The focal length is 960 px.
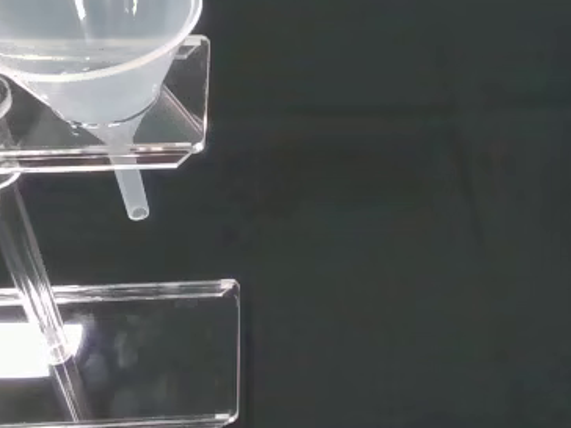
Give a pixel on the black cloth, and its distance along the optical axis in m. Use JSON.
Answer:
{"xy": [568, 237], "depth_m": 0.584}

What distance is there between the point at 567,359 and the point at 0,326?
0.315m

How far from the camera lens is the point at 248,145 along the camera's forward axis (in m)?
0.652

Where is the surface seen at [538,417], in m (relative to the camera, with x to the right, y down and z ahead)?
(0.132, 0.106, 0.495)

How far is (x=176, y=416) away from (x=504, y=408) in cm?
17.2

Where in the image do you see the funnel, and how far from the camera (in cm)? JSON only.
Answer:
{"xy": [90, 33], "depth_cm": 40.0}

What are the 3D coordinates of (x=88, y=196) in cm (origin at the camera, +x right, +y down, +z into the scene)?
(-12.6, -1.1, 62.0)

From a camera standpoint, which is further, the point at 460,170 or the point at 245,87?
the point at 245,87

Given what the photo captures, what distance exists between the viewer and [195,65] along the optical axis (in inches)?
16.09

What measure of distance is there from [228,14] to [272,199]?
0.697 ft

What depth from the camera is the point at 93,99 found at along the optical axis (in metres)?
0.361

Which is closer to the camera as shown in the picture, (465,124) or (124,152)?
(124,152)

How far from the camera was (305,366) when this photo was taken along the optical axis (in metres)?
0.522

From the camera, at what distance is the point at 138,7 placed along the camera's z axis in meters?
0.398

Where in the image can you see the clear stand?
(19, 378)

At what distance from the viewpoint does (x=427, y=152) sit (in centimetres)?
64.2

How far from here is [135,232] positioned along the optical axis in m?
0.597

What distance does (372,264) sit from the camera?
1.879 ft

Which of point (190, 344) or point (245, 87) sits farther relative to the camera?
point (245, 87)

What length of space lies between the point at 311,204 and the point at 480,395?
0.560 feet
